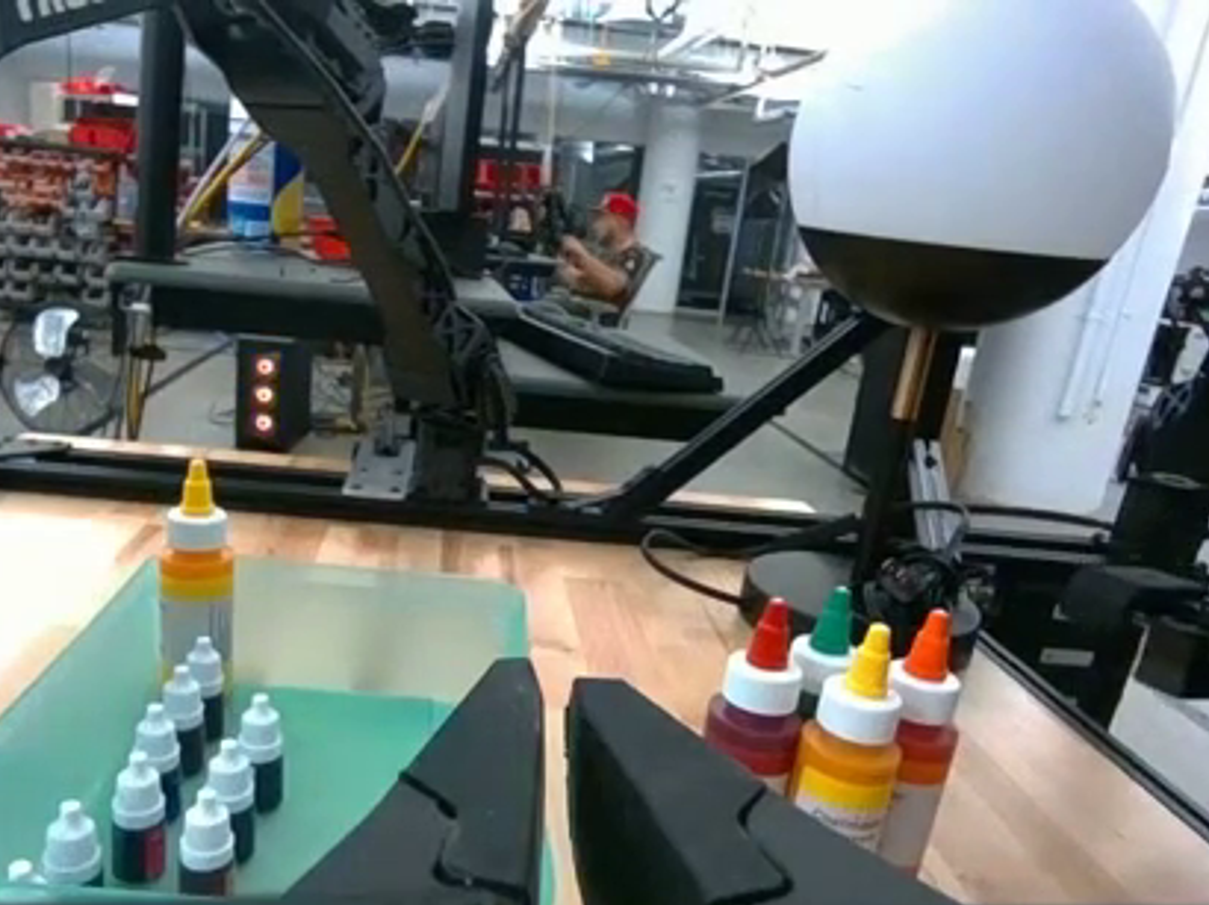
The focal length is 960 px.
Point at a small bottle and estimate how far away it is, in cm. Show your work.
Location: (844, 756)
Edge pixels: (811, 722), (895, 740)
Size in pixels = √((895 − 811)² + (740 − 722)²) = 86 px
Actual size ≈ 3.2 cm
Distance from the camera = focal length × actual size / size in pixels = 960 × 3.2 / 86 = 35.7 cm
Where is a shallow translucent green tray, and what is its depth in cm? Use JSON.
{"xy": [367, 647], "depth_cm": 58.7}
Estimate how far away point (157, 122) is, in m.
1.17
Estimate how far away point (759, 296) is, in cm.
457.4
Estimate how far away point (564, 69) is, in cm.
445.8
